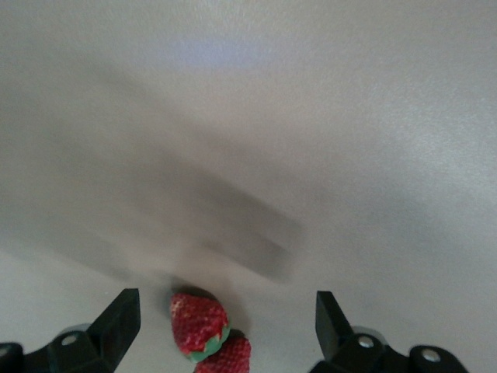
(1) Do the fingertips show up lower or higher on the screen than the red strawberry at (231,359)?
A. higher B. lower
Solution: A.
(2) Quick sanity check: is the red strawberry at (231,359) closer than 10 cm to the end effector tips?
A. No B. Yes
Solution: B.
